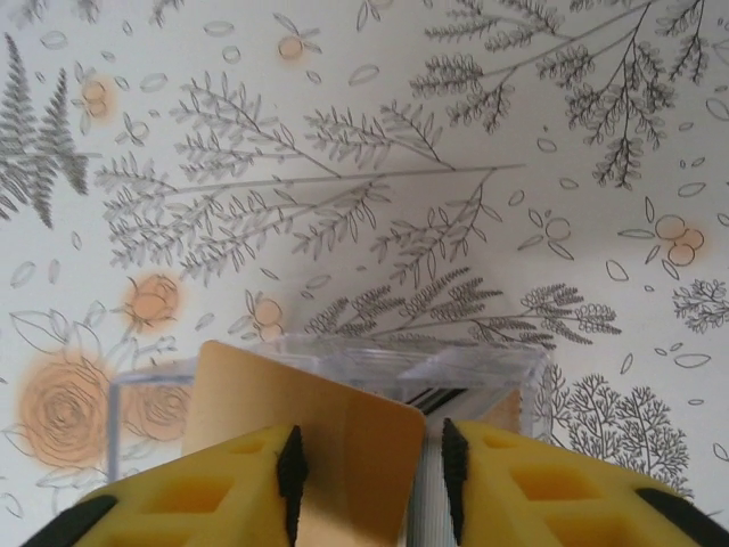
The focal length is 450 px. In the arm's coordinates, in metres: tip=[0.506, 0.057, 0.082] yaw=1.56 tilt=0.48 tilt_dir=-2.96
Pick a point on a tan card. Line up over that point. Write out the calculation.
Tan card: at (308, 410)
Spot straight below the gripper: (373, 442)
Offset right in the image: about -0.014 m
Offset up in the image: about 0.007 m
Image right, in the arm's axes = (cos(yaw), sin(yaw)) = (cos(1.56), sin(1.56)) = (0.011, 1.000)
Image up, in the arm's axes = (-sin(yaw), cos(yaw)) = (-1.000, 0.011)
Move = offset right * image right + offset up * image up = -0.014 * (0.011, 1.000) + 0.007 * (-1.000, 0.011) = (-0.007, -0.014) m
Goal = tip + move = (0.506, 0.057) + (-0.007, -0.014) = (0.499, 0.043) m
Distance to move = sqrt((-0.007)^2 + (-0.014)^2) = 0.016 m
Lined up already (within 0.02 m)? 0.016 < 0.02, so yes
